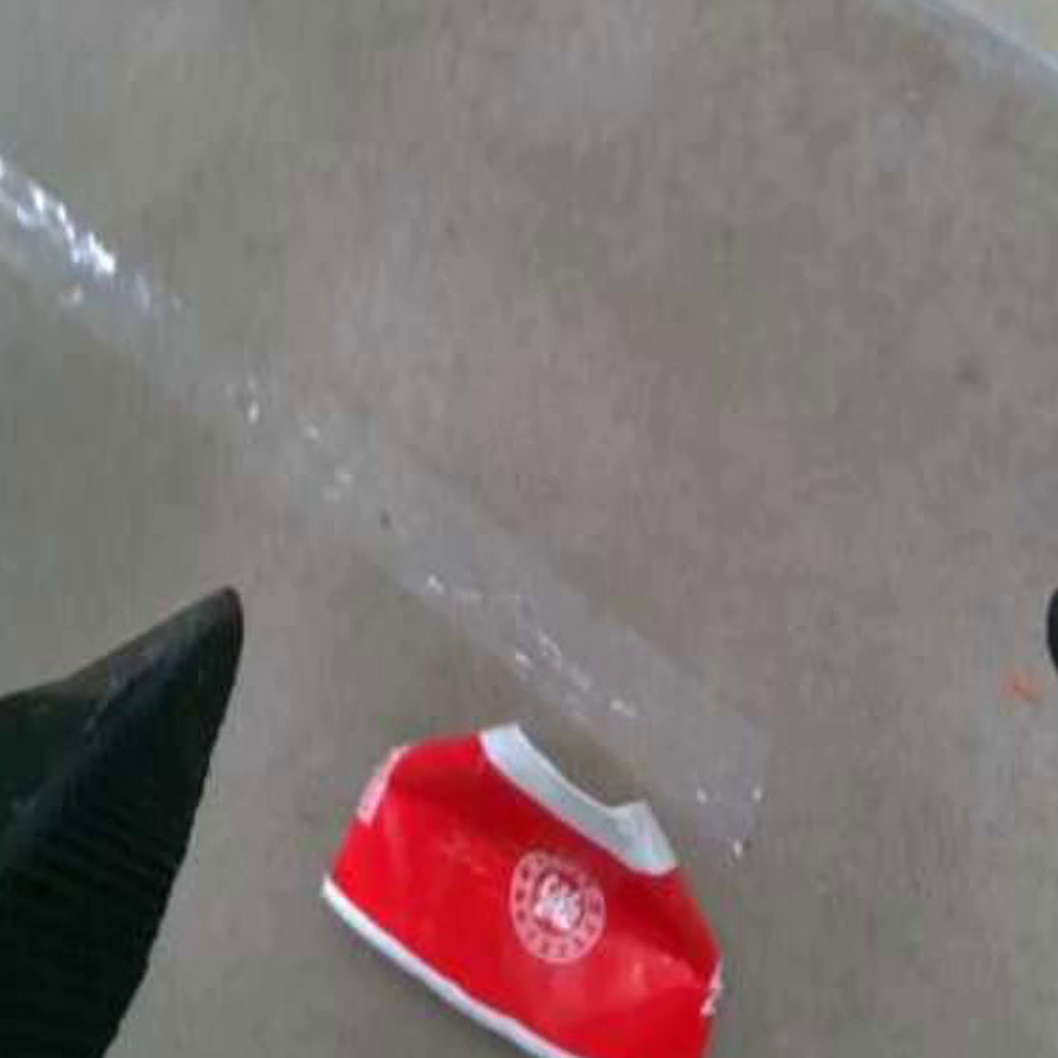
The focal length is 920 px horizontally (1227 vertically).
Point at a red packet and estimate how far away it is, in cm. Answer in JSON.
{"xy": [533, 900], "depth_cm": 39.1}
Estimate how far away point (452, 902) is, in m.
0.396
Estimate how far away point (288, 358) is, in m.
0.494
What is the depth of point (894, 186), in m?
0.578
